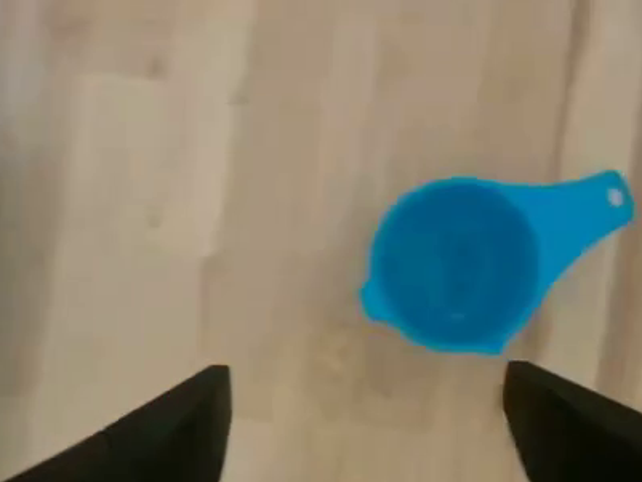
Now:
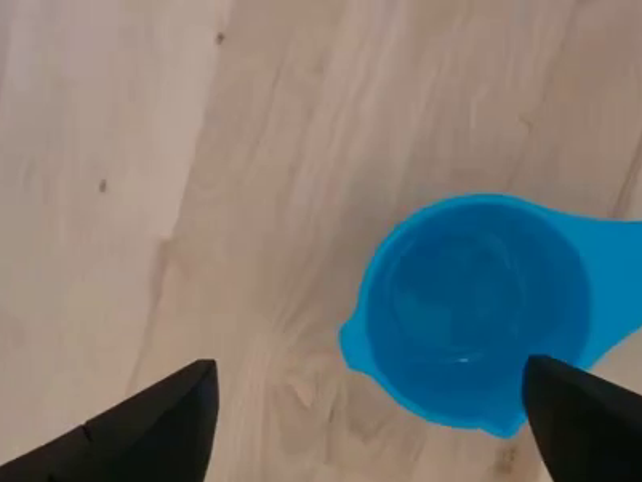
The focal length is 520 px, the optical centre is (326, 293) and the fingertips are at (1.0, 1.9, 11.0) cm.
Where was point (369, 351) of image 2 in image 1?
[385, 302]
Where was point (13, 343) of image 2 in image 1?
[88, 361]
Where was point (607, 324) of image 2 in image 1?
[550, 261]
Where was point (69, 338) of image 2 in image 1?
[135, 349]
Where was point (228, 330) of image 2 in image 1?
[267, 321]
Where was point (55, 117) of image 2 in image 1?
[112, 175]
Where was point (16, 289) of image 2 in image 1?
[90, 315]
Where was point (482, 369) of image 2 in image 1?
[469, 307]
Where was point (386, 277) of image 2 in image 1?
[389, 246]
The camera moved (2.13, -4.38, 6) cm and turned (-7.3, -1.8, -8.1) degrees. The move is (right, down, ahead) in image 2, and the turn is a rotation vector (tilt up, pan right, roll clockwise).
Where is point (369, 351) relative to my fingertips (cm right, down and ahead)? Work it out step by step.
Same point in image 1: (385, 302)
Lens distortion: small
With the camera's turn undone = (385, 302) rotated by (7.3, 1.8, 8.1) degrees = (405, 245)
Disparity in y = 245 - 351 = -106 px
Pixels from centre = 245 - 293 = -48 px
Depth = (focal length * move down - pixels from centre * move ahead) / disparity = (520 * (-4.38) - (-48) * 6) / (-106) = (-2277.6 - (-288)) / (-106) = -1989.6 / (-106) = 18.8 cm
Right of the camera = (x - centre x) * depth / focal length = (369 - 326) * 18.8 / 520 = 1.6 cm
Down from the camera = (y - centre y) * depth / focal length = (351 - 293) * 18.8 / 520 = 2.1 cm
Offset = (right, down, depth) - fingertips = (1.6, 2.1, 18.8) - (1.0, 1.9, 11.0) = (0.6, 0.2, 7.8) cm
Between the fingers? no
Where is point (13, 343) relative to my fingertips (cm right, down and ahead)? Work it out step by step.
Same point in image 1: (88, 361)
Lens distortion: small
With the camera's turn undone = (88, 361) rotated by (7.3, 1.8, 8.1) degrees = (106, 262)
Disparity in x = 106 - 13 = 93 px
Pixels from centre = 106 - 326 = -220 px
Depth = (focal length * move right - pixels from centre * move ahead) / disparity = (520 * 2.13 - (-220) * 6) / 93 = (1107.6 - (-1320)) / 93 = 2427.6 / 93 = 26.1 cm
Right of the camera ≈ -15.9 cm
Down from the camera ≈ 2.6 cm
Offset = (right, down, depth) - fingertips = (-15.9, 2.6, 26.1) - (1.0, 1.9, 11.0) = (-16.9, 0.7, 15.1) cm
Between the fingers? no
